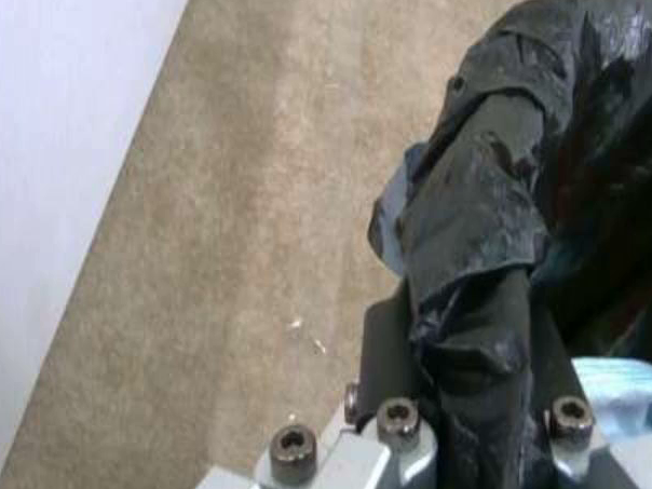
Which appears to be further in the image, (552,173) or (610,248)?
(610,248)

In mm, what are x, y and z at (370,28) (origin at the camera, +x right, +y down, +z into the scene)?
(73, -251, 836)

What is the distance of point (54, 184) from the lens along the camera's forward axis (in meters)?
0.42

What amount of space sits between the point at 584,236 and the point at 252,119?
0.55 metres

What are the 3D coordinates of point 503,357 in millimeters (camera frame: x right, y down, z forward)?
(32, 15, 91)

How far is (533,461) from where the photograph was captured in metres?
0.09

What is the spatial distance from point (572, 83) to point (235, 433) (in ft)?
1.29

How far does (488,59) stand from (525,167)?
0.089ft

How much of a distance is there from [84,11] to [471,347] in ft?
1.36

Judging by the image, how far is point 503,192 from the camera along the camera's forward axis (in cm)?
10.6

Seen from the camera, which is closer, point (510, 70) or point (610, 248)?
point (510, 70)

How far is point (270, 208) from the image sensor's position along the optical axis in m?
0.60

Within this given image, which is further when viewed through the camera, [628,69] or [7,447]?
[7,447]

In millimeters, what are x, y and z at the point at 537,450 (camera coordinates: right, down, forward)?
(38, 28, 88)

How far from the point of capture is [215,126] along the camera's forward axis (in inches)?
25.53

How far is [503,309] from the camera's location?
0.10 metres

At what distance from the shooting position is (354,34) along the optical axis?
81.7cm

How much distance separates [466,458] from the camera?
0.301 feet

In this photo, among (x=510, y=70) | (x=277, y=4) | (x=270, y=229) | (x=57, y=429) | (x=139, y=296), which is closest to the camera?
(x=510, y=70)

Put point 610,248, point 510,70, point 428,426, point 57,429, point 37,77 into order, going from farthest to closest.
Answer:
1. point 57,429
2. point 37,77
3. point 610,248
4. point 510,70
5. point 428,426

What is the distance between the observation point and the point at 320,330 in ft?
1.75

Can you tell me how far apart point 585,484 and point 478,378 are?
2.3 centimetres

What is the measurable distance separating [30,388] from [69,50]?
0.629 feet
